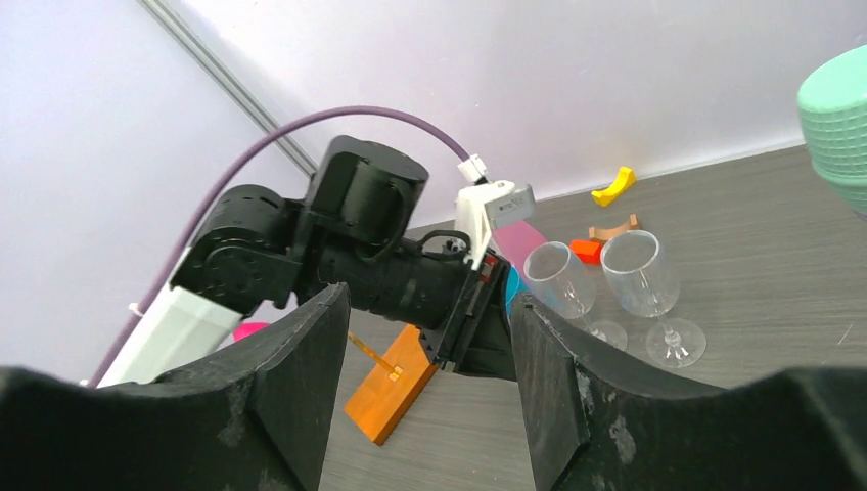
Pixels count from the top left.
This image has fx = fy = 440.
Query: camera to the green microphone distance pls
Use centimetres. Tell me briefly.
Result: It's 16.1cm away.
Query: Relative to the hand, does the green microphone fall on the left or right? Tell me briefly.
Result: Right.
